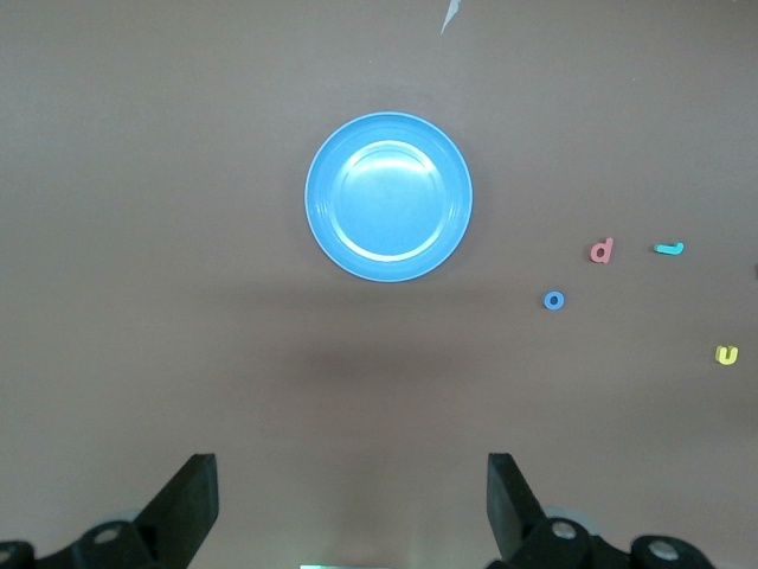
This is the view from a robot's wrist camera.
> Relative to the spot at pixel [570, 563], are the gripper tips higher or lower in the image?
higher
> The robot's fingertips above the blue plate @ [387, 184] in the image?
no
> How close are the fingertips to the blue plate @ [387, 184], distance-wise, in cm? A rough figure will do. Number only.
44
